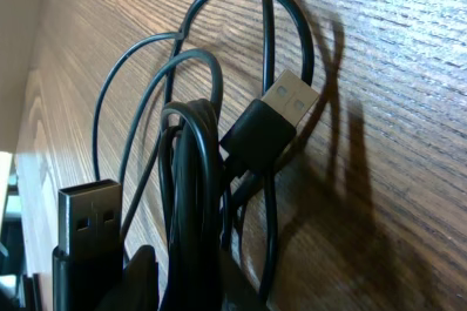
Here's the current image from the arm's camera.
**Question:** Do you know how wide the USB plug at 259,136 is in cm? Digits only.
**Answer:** 1.4

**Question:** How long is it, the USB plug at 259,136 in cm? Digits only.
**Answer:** 3.1

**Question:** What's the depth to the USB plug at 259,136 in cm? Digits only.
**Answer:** 10.2

